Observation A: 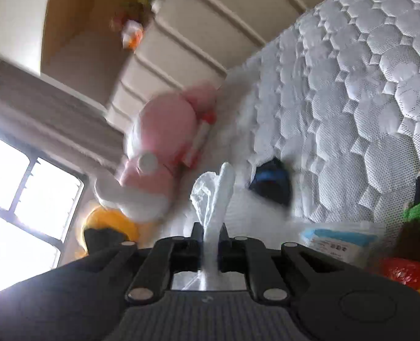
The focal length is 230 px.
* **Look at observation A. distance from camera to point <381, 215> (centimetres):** 18.8
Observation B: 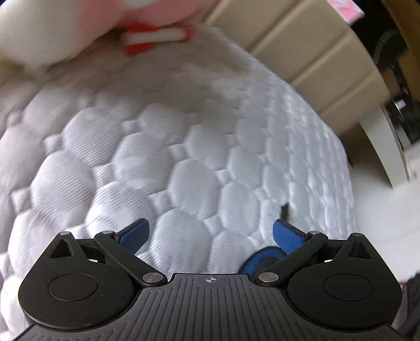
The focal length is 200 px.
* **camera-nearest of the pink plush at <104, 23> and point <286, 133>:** pink plush at <104, 23>
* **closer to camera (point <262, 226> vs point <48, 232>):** point <48, 232>
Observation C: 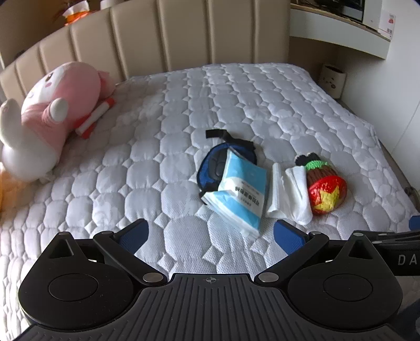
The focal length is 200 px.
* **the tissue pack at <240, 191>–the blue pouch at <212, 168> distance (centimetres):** 9.4
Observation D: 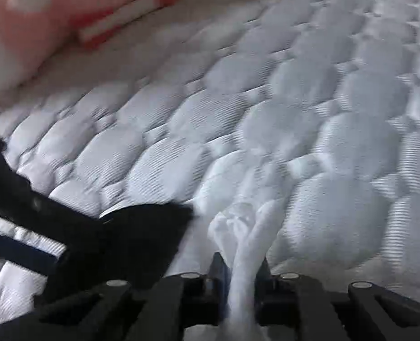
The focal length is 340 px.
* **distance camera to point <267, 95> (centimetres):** 31.9
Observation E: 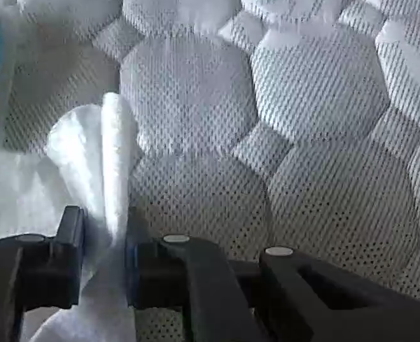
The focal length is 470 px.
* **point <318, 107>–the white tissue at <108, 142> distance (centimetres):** 13.5
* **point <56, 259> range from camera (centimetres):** 9.4
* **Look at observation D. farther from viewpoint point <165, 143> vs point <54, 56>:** point <54, 56>
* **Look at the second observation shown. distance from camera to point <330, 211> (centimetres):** 41.5
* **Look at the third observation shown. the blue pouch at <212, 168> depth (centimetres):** 35.3
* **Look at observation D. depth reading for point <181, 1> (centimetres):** 51.7
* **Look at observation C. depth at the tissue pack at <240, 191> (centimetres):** 27.4
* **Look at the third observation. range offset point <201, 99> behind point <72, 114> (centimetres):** 12.3
